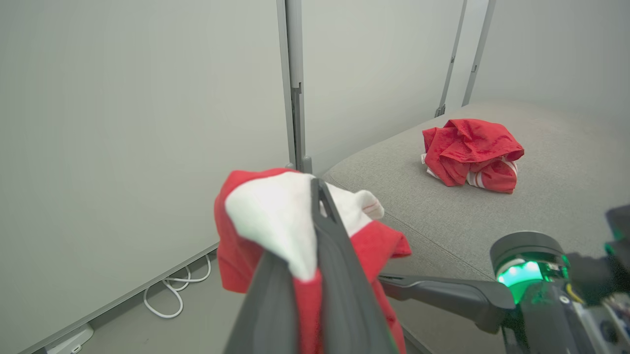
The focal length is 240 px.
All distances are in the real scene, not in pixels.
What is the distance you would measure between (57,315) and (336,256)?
79.8 centimetres

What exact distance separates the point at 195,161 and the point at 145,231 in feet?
0.690

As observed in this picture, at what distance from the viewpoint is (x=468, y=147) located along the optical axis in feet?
1.436

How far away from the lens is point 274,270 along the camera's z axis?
0.063 metres

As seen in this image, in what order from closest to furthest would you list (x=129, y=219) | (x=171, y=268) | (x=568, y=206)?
1. (x=568, y=206)
2. (x=129, y=219)
3. (x=171, y=268)

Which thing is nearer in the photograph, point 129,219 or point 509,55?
point 129,219

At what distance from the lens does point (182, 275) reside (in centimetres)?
72.2

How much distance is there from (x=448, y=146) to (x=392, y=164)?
0.129 m

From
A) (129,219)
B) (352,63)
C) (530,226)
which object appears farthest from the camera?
(352,63)

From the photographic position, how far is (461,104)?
1419 mm

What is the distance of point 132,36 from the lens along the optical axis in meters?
0.427

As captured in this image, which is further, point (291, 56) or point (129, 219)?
point (291, 56)

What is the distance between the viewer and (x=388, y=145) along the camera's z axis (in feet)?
2.197

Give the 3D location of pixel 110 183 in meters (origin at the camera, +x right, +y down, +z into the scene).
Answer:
(-0.432, 0.028, 0.489)

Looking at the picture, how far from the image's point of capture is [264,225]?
72 mm

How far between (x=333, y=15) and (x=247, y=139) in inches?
17.56

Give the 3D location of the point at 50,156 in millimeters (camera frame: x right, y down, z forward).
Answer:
(-481, -24, 408)

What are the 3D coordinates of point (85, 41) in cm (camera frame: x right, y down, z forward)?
(-39.5, -22.2, 38.6)

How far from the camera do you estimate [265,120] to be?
0.693m

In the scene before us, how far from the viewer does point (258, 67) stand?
61.8 cm

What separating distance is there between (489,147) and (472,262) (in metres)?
0.203

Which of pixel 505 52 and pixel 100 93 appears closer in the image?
pixel 100 93

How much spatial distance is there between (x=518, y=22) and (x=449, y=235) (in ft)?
4.036
